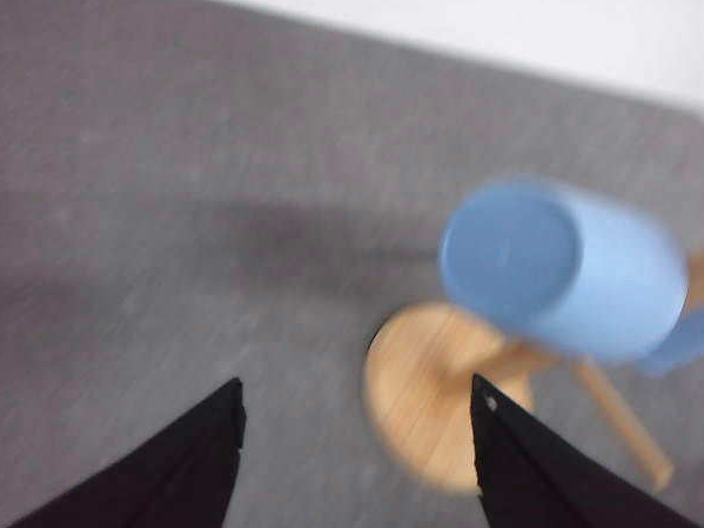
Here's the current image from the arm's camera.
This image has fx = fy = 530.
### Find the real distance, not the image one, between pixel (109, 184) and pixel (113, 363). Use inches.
5.6

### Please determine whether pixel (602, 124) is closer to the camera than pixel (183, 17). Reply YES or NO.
NO

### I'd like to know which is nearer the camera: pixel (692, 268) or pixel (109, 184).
pixel (692, 268)

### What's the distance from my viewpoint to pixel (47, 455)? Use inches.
12.6

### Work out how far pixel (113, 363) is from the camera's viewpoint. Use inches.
14.1

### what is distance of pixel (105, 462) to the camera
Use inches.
13.0

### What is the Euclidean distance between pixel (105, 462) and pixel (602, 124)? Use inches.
28.7

